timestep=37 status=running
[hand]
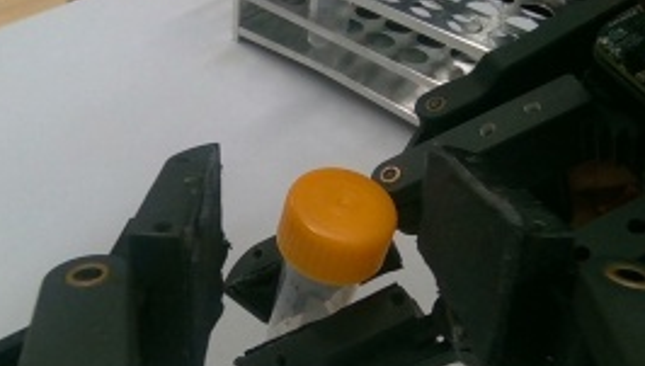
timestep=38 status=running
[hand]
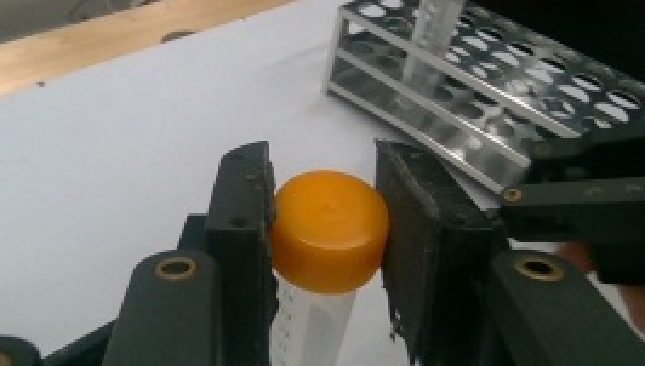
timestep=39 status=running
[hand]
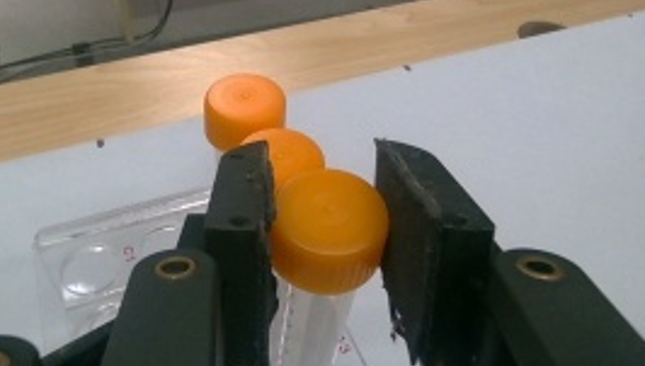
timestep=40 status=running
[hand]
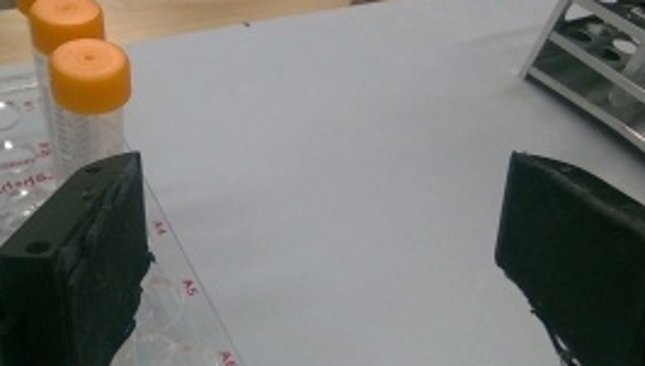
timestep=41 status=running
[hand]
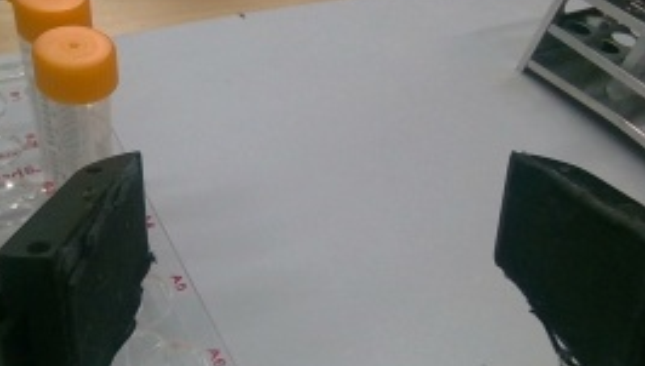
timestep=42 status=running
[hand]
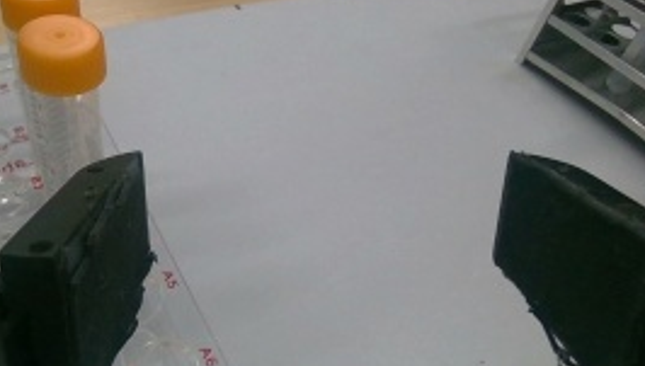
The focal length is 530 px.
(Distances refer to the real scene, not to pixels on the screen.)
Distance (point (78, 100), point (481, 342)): 0.192 m.
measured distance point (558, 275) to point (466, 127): 0.263 m.
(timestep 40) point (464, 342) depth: 0.244 m.
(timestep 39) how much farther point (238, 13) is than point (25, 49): 0.218 m.
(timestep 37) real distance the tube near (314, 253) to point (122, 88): 0.278 m.
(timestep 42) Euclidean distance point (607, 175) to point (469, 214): 0.109 m.
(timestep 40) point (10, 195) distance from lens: 0.162 m.
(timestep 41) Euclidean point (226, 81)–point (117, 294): 0.265 m.
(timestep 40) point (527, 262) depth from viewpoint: 0.097 m.
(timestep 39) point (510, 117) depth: 0.328 m.
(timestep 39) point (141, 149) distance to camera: 0.282 m.
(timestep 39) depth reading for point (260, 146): 0.104 m.
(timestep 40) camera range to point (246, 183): 0.282 m.
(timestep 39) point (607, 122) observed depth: 0.334 m.
